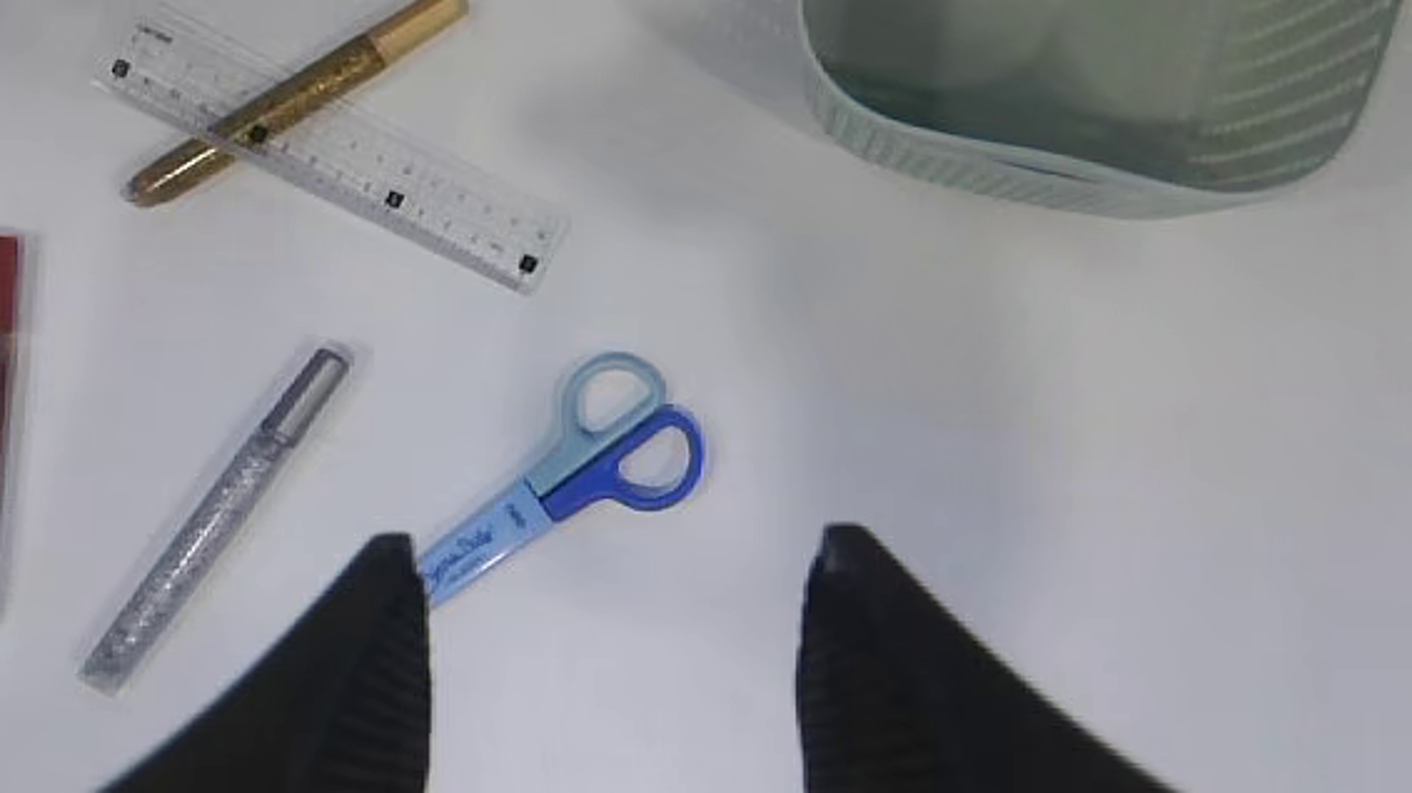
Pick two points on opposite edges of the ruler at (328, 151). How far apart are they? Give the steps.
True size ≈ 3.3 cm
Edges: (308, 190), (352, 106)
Size in the image = √((352 − 308)² + (190 − 106)²) = 95 px
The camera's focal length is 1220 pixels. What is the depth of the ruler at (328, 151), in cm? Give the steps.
Depth = focal length × true size / size in the image = 1220 × 3.3 / 95 = 42.4 cm
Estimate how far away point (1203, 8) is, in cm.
40.2
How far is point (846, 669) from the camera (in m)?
0.102
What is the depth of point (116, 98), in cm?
43.1
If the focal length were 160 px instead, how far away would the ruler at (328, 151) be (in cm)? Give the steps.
Depth = focal length × true size / size in the image = 160 × 3.3 / 95 = 5.6 cm
